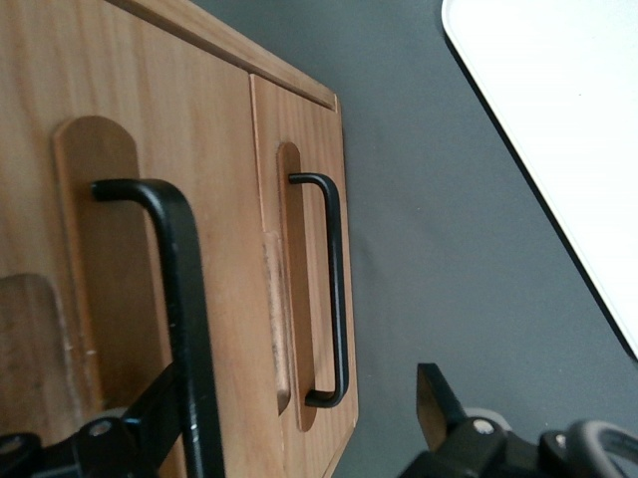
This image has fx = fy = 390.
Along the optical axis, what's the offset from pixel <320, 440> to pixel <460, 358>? It's 0.068 meters deeper.
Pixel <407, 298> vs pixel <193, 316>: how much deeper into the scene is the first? Pixel <407, 298> sits 0.273 meters further back.
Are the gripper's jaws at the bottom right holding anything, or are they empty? Empty
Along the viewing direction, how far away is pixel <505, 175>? 0.335 meters, roughly.
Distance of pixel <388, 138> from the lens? 0.368 meters or so.
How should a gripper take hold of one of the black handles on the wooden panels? Close the jaws around the long straight bar of the handle, then pull gently and steadily.
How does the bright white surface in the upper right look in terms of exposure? Overexposed, with little detail
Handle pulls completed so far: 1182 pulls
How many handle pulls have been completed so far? So far, 1182 pulls have been completed.
